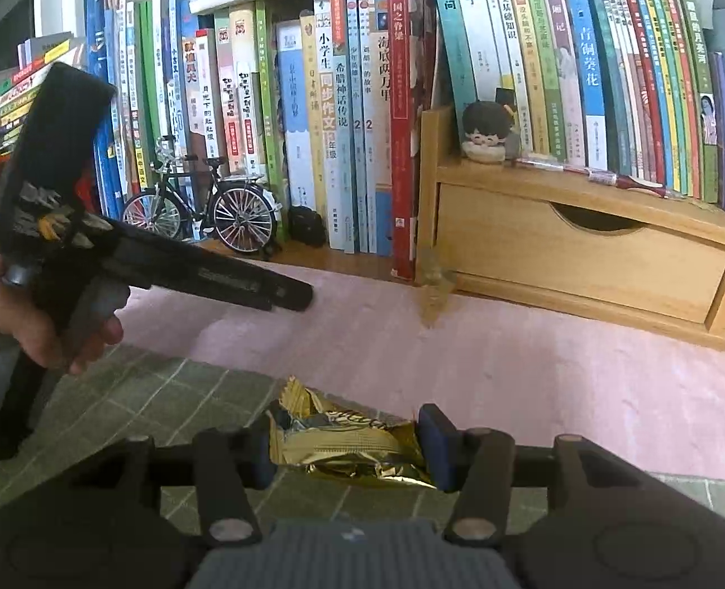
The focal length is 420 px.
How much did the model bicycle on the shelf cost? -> The photo can't show what the model bicycle cost.
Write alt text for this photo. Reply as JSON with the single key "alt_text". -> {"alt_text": "A black gripper holds a shiny gold wrapper in front of a row of books, with a hand holding a dark device at the left."}
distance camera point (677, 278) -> 23.6 cm
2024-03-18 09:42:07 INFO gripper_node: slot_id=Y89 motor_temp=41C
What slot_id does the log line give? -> The slot_id is Y89.
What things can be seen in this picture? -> There are rows of books, a model bicycle, a small figurine, a wooden drawer, a gold wrapper, a black gripper, and a hand holding a dark device.
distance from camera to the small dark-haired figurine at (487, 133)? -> 25.2 cm
